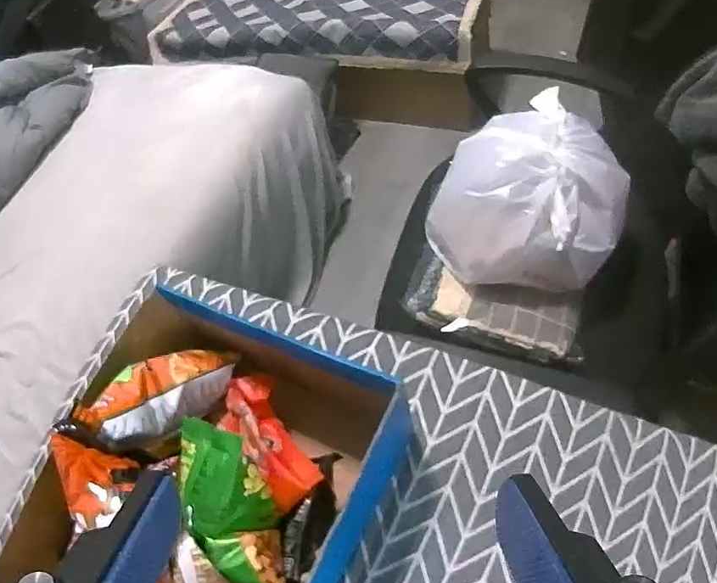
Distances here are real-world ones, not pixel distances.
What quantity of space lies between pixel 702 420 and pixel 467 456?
891 mm

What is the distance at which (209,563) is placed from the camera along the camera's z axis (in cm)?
32.1

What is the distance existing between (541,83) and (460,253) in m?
1.33

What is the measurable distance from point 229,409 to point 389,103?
1.40 metres

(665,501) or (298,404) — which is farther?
(298,404)

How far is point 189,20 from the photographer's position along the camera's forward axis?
1.67m

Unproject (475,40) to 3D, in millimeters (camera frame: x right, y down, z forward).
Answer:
(337, -726, 1363)

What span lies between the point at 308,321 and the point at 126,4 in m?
1.84

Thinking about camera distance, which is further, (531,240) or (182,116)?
(182,116)

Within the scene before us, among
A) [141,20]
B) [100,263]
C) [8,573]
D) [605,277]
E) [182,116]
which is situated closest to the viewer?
[8,573]

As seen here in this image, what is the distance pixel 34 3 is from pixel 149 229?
1.25 metres

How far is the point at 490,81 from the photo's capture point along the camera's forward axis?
169.6cm

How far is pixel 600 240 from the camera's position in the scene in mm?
622

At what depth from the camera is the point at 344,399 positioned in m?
0.40

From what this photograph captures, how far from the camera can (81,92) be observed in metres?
1.30

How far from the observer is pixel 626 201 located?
2.090 feet

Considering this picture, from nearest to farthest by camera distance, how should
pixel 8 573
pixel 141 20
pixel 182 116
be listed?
pixel 8 573 < pixel 182 116 < pixel 141 20

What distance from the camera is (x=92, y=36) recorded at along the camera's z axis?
5.375ft

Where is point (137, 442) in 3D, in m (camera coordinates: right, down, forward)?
(-0.158, 0.106, 0.342)

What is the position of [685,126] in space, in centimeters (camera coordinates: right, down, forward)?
(33.5, -17.8, 44.7)

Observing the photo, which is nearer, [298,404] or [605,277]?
[298,404]

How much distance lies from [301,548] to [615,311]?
561 mm

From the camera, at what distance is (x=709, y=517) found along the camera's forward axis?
1.088ft
